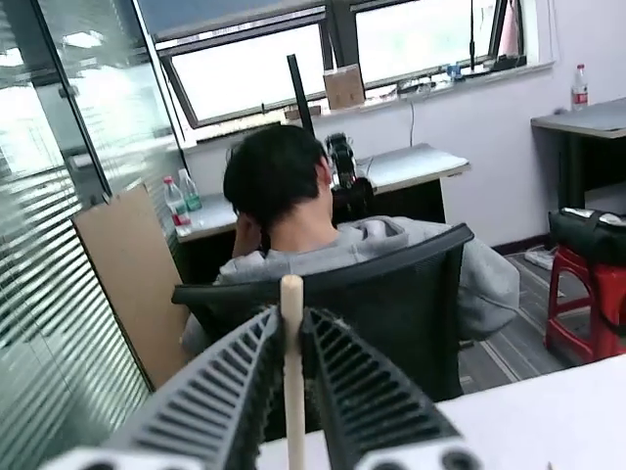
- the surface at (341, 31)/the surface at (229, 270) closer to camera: the surface at (229, 270)
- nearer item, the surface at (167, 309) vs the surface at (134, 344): the surface at (134, 344)
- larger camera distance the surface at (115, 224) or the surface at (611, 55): the surface at (611, 55)
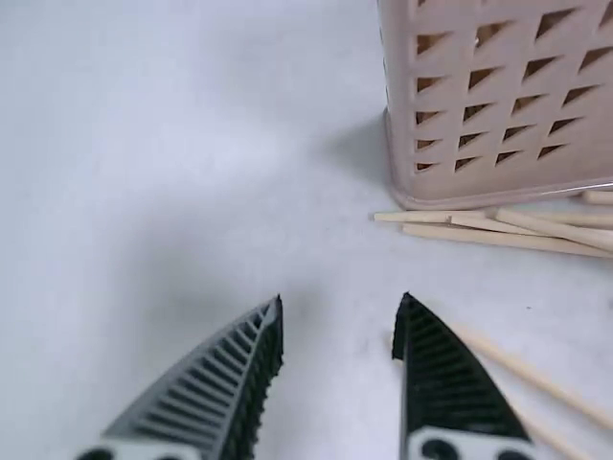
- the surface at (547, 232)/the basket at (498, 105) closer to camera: the basket at (498, 105)
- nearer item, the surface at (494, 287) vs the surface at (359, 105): the surface at (494, 287)
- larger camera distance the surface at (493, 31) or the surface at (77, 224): the surface at (77, 224)
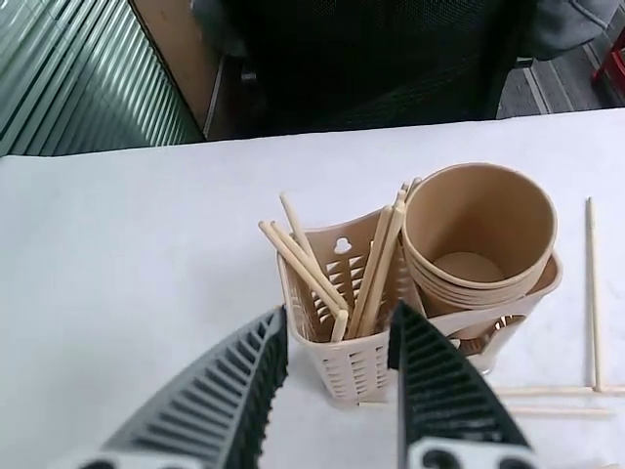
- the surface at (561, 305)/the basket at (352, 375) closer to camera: the basket at (352, 375)
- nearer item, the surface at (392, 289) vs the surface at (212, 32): the surface at (392, 289)
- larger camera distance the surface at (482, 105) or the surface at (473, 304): the surface at (482, 105)
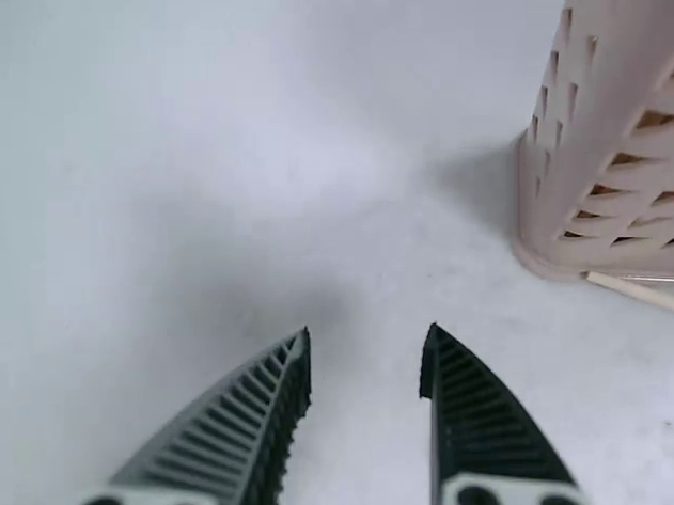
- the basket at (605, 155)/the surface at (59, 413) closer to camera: the basket at (605, 155)
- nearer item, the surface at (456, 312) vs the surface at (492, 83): the surface at (456, 312)
